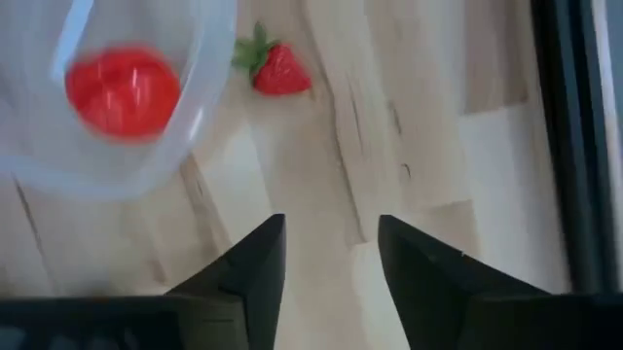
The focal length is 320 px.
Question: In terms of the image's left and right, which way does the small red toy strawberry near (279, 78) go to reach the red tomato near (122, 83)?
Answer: left

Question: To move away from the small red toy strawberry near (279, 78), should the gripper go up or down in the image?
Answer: down

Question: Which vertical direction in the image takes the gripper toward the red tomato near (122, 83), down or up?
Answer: up

